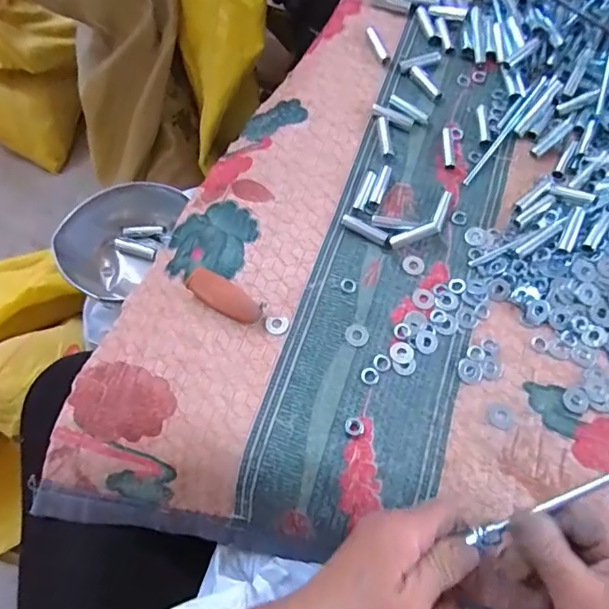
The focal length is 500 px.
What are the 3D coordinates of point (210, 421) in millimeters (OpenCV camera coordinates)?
(-71, 89, 385)

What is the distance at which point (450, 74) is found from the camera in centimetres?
51.2

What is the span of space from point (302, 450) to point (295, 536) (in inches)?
3.08

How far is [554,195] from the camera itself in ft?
1.472

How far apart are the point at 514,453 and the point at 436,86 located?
34.8 cm

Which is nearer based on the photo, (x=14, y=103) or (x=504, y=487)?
(x=504, y=487)

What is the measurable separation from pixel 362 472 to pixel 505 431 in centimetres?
11.4

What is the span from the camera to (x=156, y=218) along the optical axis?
0.558m

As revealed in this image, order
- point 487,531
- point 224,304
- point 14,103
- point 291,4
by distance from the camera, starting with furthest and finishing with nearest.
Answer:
point 14,103
point 291,4
point 224,304
point 487,531

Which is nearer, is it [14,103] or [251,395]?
[251,395]

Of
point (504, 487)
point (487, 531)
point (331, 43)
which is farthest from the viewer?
point (331, 43)

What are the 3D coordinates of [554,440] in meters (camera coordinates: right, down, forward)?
(0.188, 0.103, 0.378)

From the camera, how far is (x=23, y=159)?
1059 millimetres

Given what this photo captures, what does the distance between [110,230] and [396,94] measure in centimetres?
32.5

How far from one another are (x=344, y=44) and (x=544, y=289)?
0.324 metres

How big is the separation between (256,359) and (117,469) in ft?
0.445

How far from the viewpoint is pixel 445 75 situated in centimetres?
51.2

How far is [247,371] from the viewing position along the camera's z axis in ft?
1.315

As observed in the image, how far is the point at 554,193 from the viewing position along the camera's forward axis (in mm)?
450

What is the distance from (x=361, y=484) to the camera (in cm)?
36.4

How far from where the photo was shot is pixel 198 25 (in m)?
0.736

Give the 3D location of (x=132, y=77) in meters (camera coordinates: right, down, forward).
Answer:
(-0.280, -0.370, 0.827)

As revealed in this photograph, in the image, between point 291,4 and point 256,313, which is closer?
point 256,313
